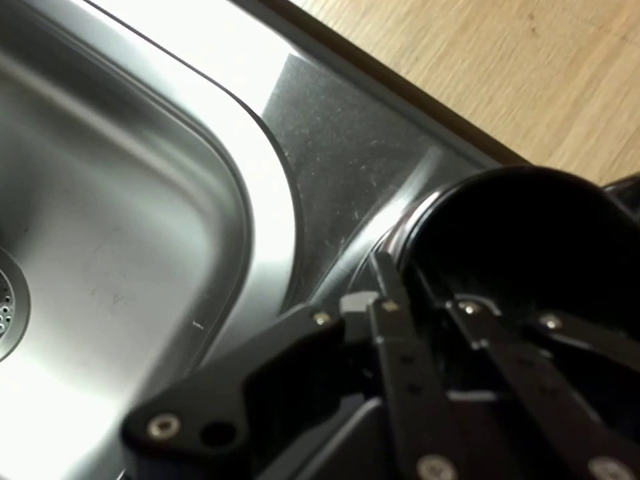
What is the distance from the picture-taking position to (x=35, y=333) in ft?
1.362

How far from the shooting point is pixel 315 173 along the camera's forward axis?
0.285 m

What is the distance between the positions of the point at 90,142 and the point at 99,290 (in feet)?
0.416

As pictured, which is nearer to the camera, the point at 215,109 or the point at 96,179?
the point at 215,109

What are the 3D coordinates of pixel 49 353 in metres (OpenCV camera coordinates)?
(-0.234, 0.098, 0.415)

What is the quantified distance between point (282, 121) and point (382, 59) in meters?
0.068

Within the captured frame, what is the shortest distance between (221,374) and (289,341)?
1.8cm

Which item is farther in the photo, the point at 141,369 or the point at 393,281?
the point at 141,369

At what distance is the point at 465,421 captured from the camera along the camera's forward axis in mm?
91

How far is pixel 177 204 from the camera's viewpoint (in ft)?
1.337

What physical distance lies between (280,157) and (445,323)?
0.556 ft

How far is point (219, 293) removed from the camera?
399 millimetres

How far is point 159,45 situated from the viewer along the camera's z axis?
0.283 m

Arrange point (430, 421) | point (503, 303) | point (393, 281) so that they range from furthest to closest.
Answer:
point (503, 303), point (393, 281), point (430, 421)

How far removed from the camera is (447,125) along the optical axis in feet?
0.955

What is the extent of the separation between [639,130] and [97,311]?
1.368ft

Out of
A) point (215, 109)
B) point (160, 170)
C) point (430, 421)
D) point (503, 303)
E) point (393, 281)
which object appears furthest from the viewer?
point (160, 170)

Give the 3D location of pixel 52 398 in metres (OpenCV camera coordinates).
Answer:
(-0.230, 0.136, 0.412)

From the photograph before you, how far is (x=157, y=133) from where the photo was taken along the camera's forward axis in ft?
1.298

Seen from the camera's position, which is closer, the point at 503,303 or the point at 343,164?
the point at 503,303

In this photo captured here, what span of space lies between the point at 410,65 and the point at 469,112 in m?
0.043

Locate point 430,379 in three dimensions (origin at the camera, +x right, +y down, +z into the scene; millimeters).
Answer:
(21, 26, 93)

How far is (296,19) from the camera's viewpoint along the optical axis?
0.943ft
